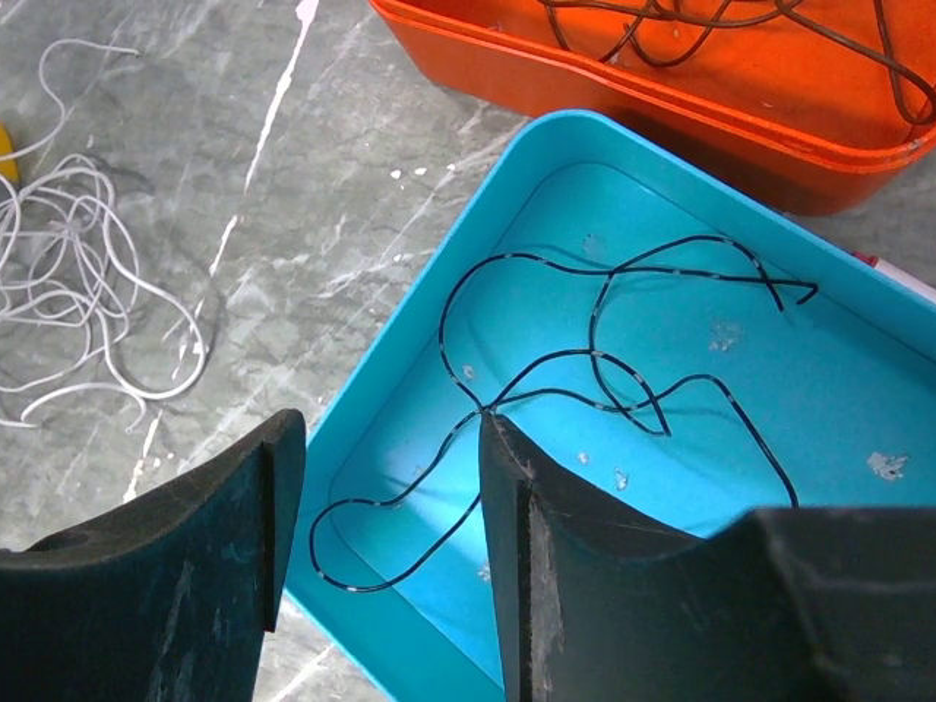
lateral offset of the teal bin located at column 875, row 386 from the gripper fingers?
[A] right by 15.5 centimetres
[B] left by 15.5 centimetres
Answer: [A]
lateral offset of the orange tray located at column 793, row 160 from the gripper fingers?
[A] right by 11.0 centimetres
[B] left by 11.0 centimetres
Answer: [A]
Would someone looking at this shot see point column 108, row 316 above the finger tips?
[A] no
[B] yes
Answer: [B]
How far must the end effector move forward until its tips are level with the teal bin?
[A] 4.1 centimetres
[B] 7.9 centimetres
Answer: [A]
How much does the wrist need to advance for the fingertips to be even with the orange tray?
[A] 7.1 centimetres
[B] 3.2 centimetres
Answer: [A]
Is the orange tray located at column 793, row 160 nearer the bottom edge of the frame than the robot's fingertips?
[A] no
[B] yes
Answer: [A]
